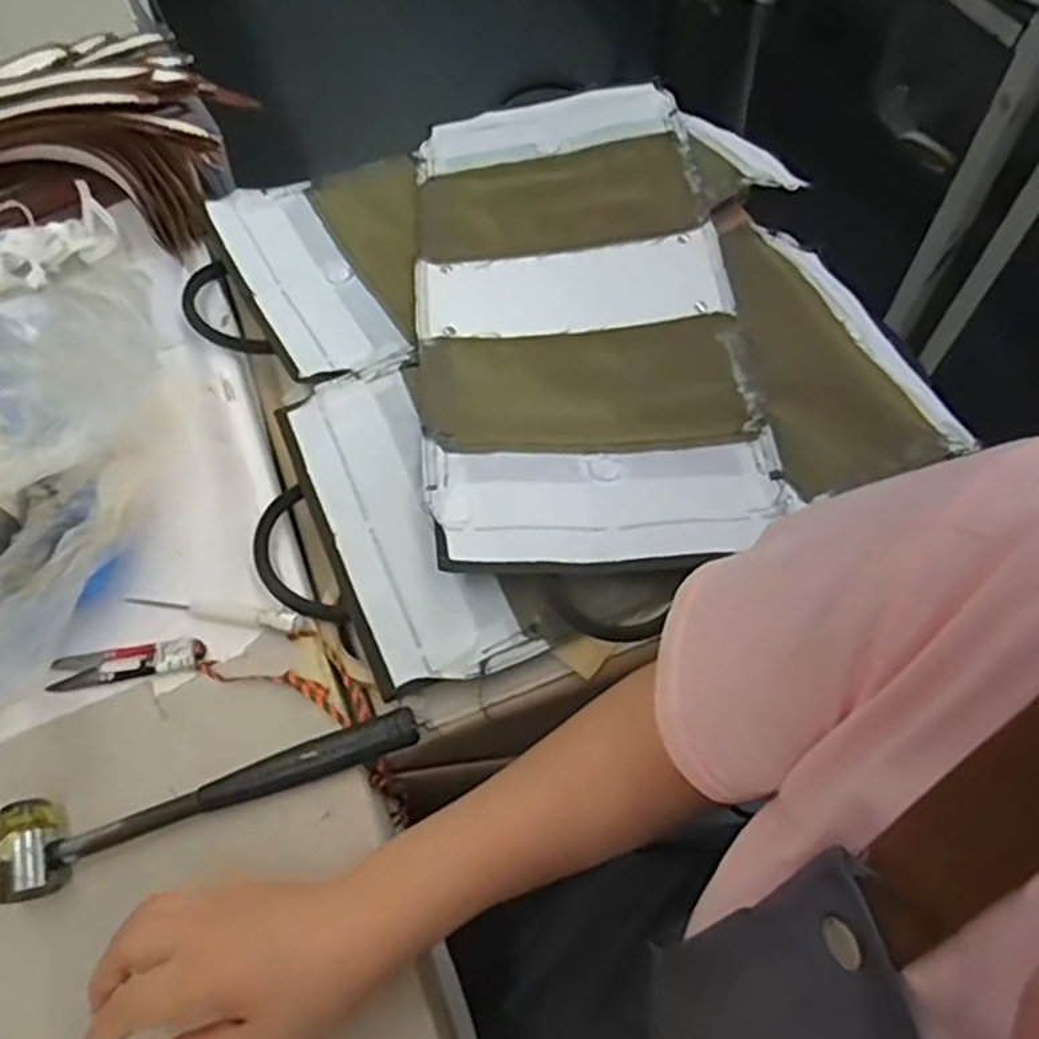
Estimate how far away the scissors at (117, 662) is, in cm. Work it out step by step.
Opposite edges: (47, 686), (205, 658)
Real size parallel to the image plane: about 10.3 cm
Size in pixels = sqrt((205 - 47)^2 + (686 - 658)^2) = 160 px
Focal length: about 770 px
Distance = focal length * real size / size in pixels = 770 * 10.3 / 160 = 49.6 cm
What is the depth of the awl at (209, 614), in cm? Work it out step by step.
Opposite edges: (130, 596), (312, 627)
Real size parallel to the image plane: about 12.1 cm
Size in pixels = sqrt((312 - 130)^2 + (627 - 596)^2) = 185 px
Distance = focal length * real size / size in pixels = 770 * 12.1 / 185 = 50.4 cm
